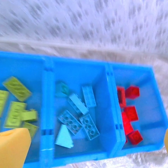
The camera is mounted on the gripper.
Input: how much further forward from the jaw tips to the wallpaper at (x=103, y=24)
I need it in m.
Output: 0.439 metres
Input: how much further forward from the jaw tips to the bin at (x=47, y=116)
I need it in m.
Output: 0.144 metres
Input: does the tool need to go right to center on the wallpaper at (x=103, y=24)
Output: yes
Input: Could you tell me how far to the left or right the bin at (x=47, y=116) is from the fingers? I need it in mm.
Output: 96 millimetres to the left
